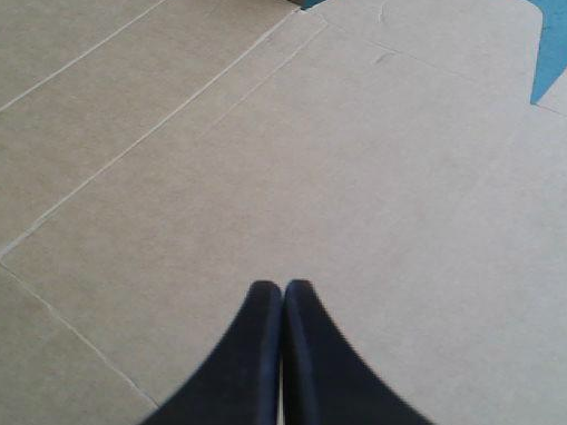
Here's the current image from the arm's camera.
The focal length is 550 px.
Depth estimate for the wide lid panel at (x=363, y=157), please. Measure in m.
0.331 meters.
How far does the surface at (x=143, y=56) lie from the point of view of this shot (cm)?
39.2 centimeters.
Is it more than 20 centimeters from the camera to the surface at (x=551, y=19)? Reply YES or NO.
YES.
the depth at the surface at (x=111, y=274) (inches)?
11.4 inches.
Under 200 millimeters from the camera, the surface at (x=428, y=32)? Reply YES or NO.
NO.
